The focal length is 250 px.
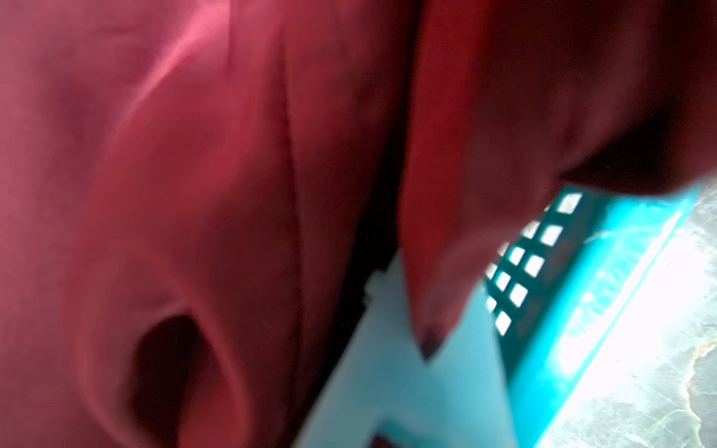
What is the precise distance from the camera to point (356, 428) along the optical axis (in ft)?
0.178

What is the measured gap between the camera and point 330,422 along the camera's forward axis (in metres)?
0.055

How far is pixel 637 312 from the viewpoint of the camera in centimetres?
13.7

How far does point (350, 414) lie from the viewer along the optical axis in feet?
0.181

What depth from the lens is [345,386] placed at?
0.187 feet

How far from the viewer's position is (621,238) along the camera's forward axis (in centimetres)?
8.8

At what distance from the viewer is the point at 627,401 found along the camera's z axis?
0.459 feet

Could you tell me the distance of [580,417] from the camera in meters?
0.148
